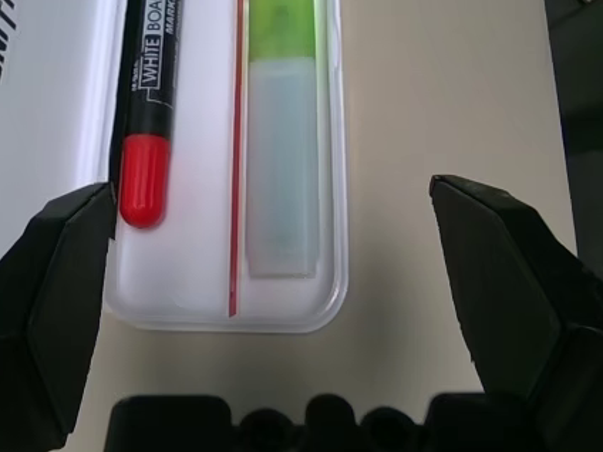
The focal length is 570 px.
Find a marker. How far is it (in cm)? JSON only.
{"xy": [150, 125], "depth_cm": 20.8}
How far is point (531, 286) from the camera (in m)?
0.08
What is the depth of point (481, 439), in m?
0.06
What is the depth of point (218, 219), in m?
0.20
